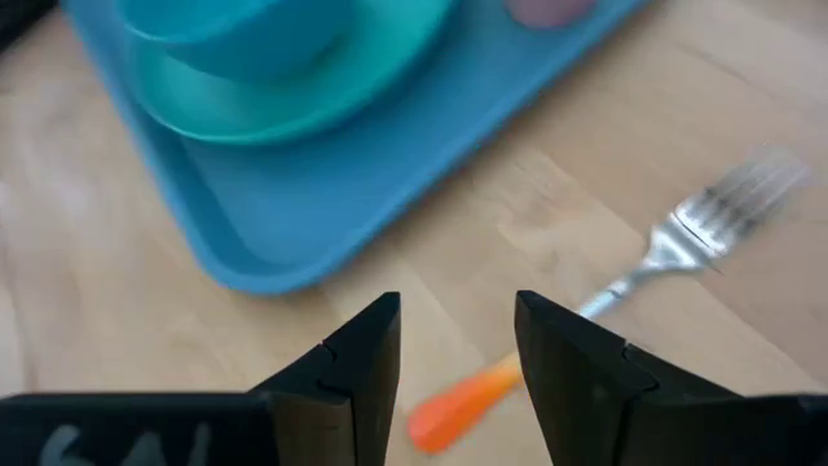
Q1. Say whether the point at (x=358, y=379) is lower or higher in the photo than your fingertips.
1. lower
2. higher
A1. 1

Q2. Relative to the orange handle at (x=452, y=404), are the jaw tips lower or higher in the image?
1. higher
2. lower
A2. 1

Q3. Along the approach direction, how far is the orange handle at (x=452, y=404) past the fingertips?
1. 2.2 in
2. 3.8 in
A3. 1

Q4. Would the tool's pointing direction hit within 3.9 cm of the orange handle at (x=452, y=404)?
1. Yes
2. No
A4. 2

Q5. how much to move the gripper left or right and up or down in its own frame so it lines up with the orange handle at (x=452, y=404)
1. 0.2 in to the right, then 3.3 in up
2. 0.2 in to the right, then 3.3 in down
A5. 2

